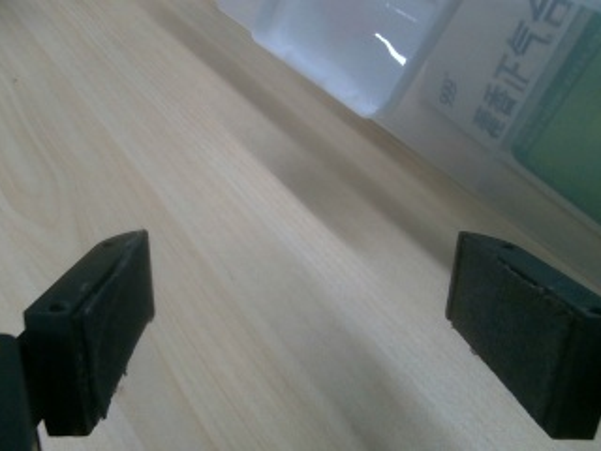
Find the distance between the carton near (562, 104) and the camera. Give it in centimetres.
About 18.8 cm from the camera.
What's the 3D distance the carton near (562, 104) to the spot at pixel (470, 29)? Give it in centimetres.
I get 5.4 cm.
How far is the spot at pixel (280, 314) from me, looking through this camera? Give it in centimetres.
The camera is 16.2 cm from the spot at pixel (280, 314).
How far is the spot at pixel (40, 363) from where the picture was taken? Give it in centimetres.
Looks like 6.2 cm.
